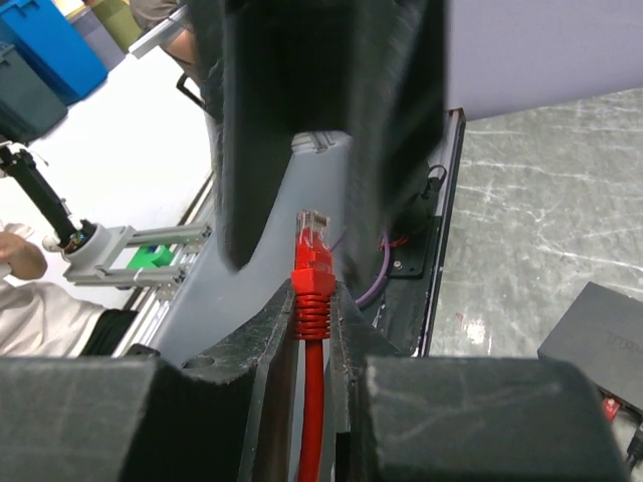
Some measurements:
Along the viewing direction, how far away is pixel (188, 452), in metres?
0.044 metres
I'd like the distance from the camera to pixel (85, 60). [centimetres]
185.9 centimetres
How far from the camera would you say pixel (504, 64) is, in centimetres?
67.6 centimetres
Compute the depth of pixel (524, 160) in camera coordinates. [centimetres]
61.1 centimetres
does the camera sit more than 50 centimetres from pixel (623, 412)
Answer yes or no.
No
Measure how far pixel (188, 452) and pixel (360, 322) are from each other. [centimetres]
5.9 centimetres
